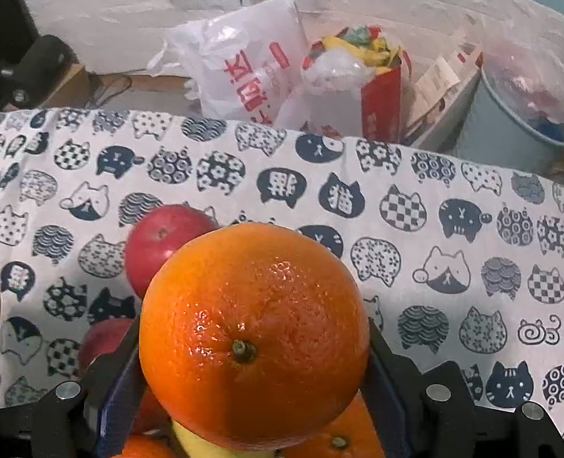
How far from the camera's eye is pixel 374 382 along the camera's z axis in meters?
0.085

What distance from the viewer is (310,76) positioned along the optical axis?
0.551 metres

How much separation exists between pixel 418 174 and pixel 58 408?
0.919 feet

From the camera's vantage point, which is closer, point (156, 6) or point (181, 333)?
point (181, 333)

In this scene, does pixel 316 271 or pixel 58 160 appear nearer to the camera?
pixel 316 271

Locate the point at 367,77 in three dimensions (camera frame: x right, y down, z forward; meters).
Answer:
(0.142, -0.244, 0.519)

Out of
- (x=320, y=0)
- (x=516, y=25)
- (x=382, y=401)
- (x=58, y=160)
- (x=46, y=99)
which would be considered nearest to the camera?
(x=382, y=401)

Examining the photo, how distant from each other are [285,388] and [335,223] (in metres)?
0.201

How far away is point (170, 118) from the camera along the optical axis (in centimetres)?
29.2

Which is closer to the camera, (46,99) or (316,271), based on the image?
(316,271)

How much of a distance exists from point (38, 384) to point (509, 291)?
0.378 meters

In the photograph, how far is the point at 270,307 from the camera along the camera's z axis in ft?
0.243

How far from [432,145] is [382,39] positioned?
251mm

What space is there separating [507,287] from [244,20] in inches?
25.10

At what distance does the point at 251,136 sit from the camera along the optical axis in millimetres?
286

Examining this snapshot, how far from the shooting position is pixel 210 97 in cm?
66.3

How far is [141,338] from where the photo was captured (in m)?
0.082

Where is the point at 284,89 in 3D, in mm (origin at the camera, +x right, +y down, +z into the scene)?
(8, -287, 683)

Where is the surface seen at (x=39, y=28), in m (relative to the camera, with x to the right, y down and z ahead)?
(-0.713, -0.617, 0.738)

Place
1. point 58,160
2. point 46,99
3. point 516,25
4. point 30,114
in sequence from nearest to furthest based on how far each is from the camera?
point 58,160 → point 30,114 → point 516,25 → point 46,99

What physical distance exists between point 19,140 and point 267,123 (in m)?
0.509

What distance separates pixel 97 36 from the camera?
0.765 meters

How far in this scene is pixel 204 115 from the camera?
2.278 feet
